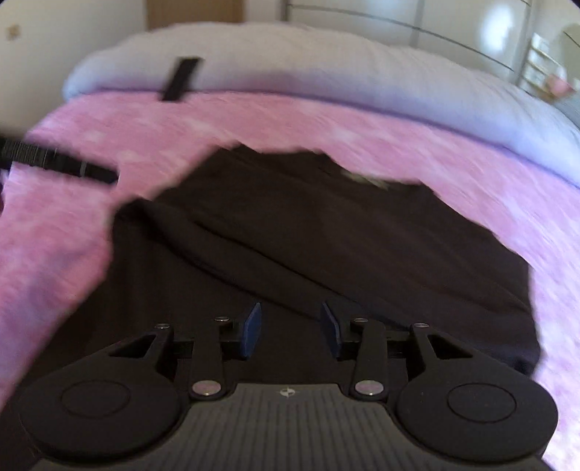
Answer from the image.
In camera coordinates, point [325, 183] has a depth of 0.343 m.
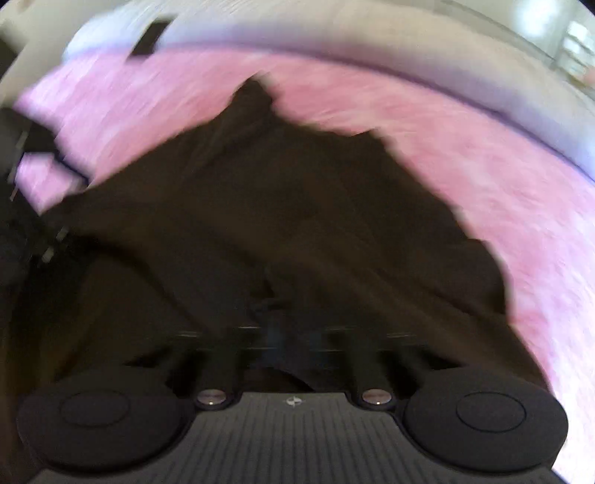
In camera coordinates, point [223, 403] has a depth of 0.057 m.
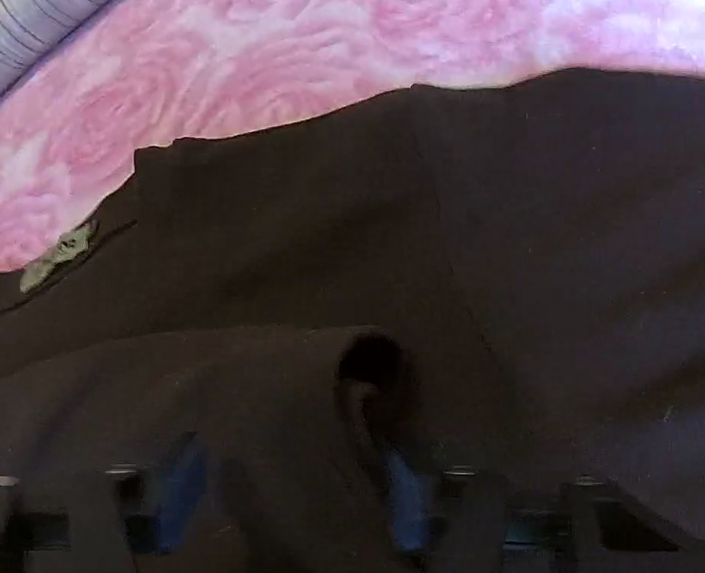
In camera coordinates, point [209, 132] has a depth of 0.256 m.
